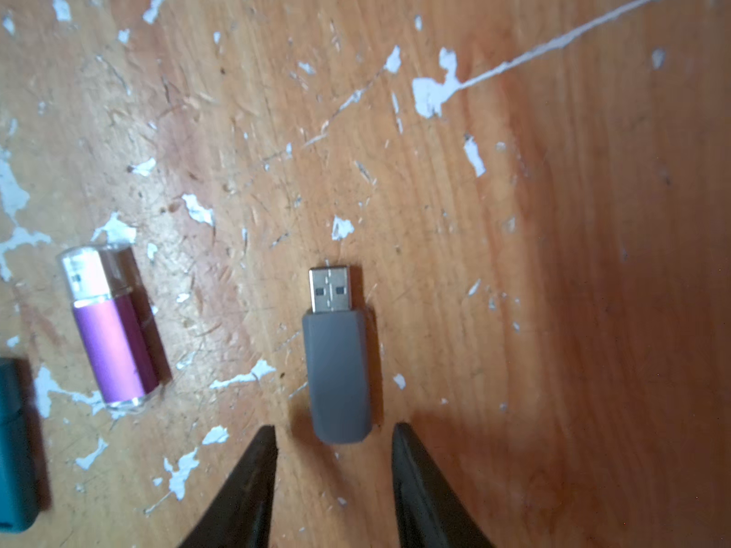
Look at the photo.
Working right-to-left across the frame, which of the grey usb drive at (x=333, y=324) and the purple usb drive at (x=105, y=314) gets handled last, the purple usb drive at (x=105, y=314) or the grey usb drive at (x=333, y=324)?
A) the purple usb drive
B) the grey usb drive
A) the purple usb drive
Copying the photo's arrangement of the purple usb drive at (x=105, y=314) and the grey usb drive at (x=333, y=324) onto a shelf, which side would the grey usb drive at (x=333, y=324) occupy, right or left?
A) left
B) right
B) right
